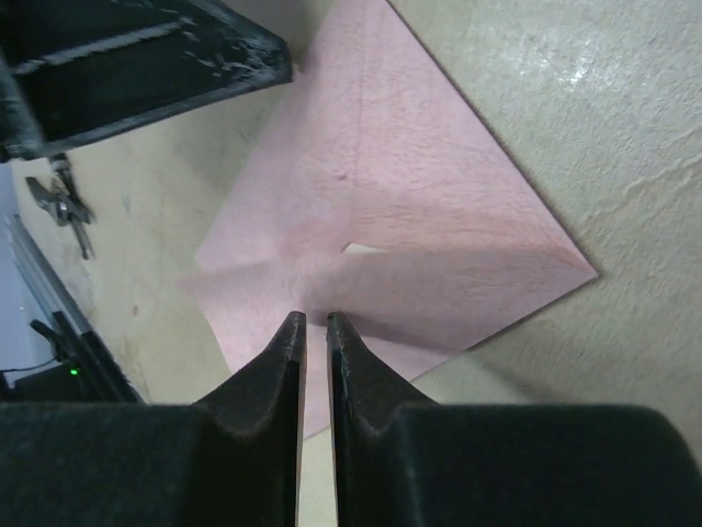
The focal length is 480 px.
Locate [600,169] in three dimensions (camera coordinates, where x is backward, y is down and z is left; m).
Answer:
(-0.111, -0.021, -0.056)

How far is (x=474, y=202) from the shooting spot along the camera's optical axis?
133 mm

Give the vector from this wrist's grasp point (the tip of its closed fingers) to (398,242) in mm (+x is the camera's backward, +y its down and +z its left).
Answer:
(-8, -35, -26)

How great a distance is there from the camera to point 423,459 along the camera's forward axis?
0.034m

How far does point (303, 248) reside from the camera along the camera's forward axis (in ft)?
0.619

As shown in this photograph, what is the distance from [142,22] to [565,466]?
0.155m

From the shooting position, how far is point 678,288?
0.347 feet

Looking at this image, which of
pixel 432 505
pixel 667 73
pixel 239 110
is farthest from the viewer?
pixel 239 110

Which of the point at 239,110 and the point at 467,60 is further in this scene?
the point at 239,110

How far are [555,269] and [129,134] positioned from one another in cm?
26.1

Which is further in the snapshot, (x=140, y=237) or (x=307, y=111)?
(x=140, y=237)

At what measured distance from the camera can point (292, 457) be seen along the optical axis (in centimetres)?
9.7

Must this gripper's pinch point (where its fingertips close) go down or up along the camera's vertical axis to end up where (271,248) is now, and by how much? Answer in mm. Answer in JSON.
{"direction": "up", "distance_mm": 35}

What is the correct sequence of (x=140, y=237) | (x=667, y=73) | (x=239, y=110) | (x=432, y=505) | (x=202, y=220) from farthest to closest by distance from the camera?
(x=140, y=237) → (x=202, y=220) → (x=239, y=110) → (x=667, y=73) → (x=432, y=505)

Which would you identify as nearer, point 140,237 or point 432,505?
point 432,505

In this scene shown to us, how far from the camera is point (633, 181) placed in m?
0.107

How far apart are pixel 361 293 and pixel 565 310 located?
67 millimetres

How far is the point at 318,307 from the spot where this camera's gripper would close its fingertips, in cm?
4.0

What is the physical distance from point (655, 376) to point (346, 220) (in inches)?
3.93

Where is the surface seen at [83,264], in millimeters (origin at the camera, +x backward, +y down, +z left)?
(-420, 1, 245)

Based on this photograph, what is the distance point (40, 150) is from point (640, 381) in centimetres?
17.3

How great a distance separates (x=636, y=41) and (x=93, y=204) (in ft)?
1.210

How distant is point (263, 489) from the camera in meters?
0.057

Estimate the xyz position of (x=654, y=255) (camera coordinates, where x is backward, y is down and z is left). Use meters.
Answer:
(-0.108, -0.002, -0.066)

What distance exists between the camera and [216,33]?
0.143m

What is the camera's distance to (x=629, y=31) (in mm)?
101

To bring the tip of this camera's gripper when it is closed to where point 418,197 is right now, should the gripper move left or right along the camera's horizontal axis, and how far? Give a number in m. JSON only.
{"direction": "right", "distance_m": 0.031}
